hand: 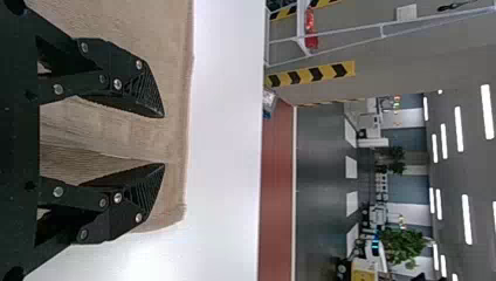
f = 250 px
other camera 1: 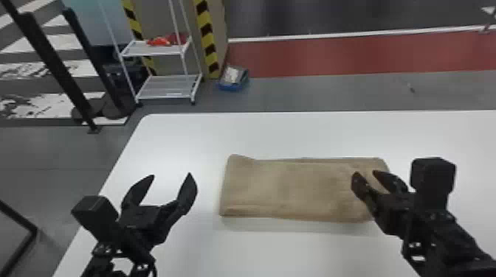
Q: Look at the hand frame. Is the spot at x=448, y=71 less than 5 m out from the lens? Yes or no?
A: Yes
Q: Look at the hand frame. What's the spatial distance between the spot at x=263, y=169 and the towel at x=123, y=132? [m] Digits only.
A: 2.19
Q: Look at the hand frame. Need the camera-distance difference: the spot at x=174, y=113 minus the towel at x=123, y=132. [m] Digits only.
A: 0.06
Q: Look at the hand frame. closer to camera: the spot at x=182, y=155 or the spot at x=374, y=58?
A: spot at x=182, y=155
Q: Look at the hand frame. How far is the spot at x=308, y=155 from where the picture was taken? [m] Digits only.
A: 3.59
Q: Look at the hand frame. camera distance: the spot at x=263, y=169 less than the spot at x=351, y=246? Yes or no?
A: Yes
